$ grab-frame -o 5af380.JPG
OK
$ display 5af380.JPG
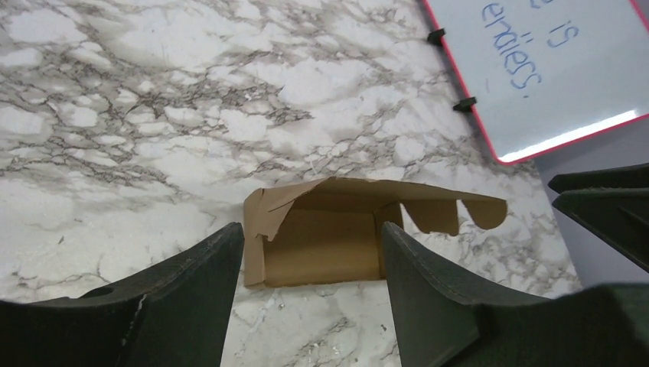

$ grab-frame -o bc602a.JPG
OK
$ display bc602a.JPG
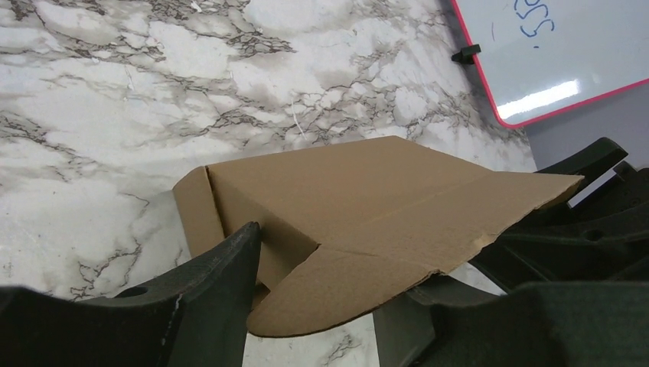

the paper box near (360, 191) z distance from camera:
17 centimeters
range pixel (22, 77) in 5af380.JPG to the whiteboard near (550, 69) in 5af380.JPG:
74 centimeters
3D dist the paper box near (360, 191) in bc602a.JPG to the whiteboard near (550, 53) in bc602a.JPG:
50 centimeters
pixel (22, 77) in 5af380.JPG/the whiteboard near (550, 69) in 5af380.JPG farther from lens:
the whiteboard near (550, 69) in 5af380.JPG
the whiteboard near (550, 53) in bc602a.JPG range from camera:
50 centimeters
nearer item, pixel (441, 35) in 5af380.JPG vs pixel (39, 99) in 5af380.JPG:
pixel (39, 99) in 5af380.JPG
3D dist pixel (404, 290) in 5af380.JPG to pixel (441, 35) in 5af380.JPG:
66 centimeters
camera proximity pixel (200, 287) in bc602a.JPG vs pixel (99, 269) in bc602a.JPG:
pixel (200, 287) in bc602a.JPG
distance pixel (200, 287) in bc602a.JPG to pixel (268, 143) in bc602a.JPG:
20 centimeters
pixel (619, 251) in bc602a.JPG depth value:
19 centimeters
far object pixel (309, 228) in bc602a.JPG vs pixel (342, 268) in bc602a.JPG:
pixel (309, 228) in bc602a.JPG
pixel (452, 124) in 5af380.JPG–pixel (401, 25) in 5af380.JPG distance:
22 centimeters
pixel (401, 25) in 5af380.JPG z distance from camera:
63 centimeters
